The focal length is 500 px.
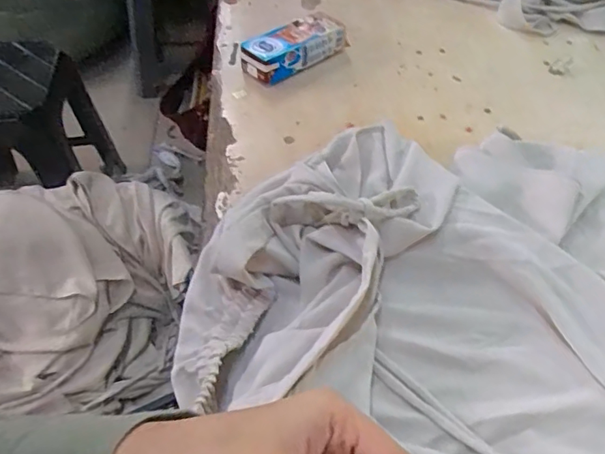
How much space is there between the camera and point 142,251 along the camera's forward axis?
982 mm

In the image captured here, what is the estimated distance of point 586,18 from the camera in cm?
71.1

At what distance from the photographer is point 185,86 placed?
0.725 meters

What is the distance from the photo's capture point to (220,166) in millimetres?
535

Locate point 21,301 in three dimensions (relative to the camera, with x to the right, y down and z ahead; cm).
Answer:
(-46.1, 11.8, 88.8)

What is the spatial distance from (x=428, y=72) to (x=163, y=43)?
4.465ft

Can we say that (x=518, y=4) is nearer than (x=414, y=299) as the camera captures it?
No

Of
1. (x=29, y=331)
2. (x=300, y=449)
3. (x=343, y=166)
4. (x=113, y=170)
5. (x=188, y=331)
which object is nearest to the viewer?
(x=300, y=449)

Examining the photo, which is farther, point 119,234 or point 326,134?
point 119,234

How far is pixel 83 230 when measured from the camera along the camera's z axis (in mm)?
957

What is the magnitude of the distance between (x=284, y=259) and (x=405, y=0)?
20.81 inches

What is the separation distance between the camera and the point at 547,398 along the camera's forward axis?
391 mm

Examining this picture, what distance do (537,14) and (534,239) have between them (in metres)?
0.451

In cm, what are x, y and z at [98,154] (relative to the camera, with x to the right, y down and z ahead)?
(-56.6, -20.6, 143.9)

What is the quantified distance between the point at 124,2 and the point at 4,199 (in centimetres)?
96.9

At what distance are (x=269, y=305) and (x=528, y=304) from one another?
8.74 inches

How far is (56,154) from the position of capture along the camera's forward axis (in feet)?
4.164

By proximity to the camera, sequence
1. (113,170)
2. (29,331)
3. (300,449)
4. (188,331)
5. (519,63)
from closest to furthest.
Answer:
(300,449), (188,331), (519,63), (29,331), (113,170)

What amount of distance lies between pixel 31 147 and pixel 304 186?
1.009 metres

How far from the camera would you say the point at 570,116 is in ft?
1.927

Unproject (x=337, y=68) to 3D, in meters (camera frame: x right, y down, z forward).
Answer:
(0.046, -0.208, 0.640)

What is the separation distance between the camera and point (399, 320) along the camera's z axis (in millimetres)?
425

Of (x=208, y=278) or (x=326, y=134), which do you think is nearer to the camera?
(x=208, y=278)
